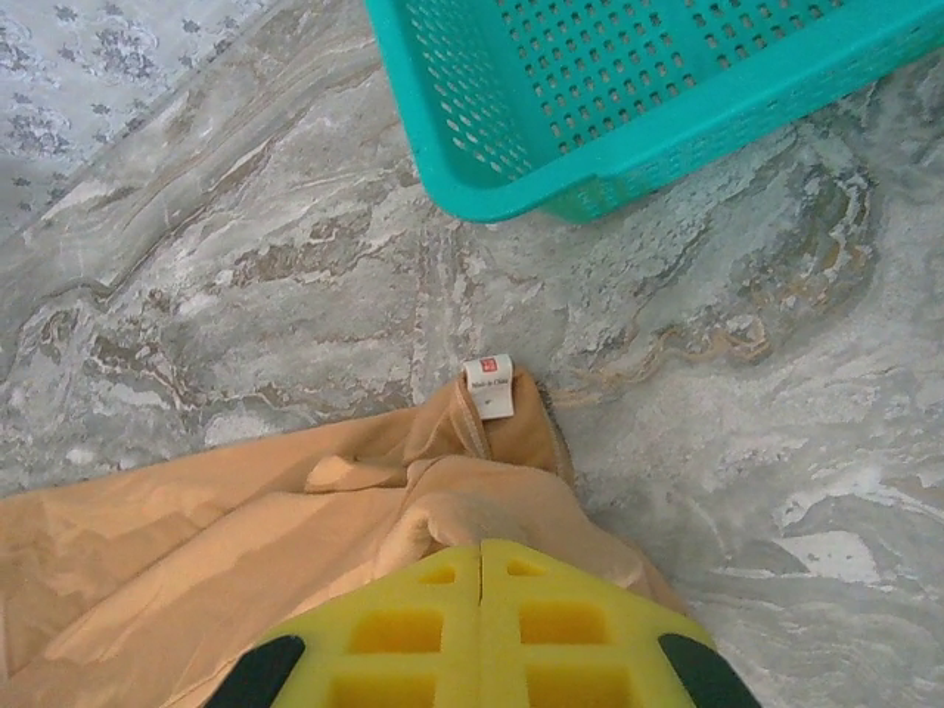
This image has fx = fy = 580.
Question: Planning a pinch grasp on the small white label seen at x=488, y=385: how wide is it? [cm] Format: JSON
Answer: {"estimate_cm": 2.3}

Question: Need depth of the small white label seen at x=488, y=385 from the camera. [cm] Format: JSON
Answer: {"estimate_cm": 29.3}

